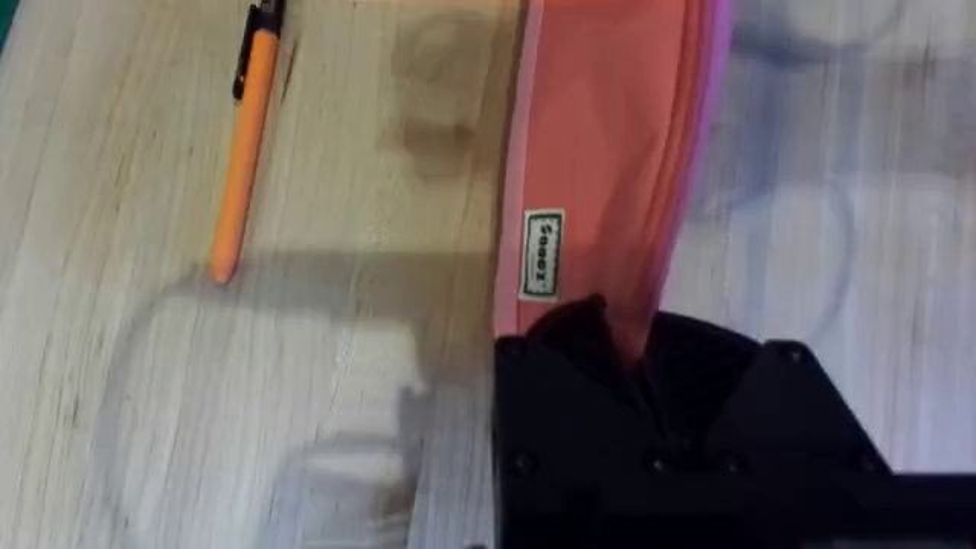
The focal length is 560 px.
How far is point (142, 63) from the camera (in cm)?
24.8
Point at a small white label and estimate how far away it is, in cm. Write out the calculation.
Position in the image: (543, 253)
Opposite edges: (539, 300), (544, 209)
Size in pixels = sqrt((544 - 539)^2 + (300 - 209)^2) = 91 px
Physical size: about 3.4 cm
Depth = focal length * physical size / size in pixels = 560 * 3.4 / 91 = 20.9 cm
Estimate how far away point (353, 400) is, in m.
0.249
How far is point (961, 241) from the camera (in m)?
0.307
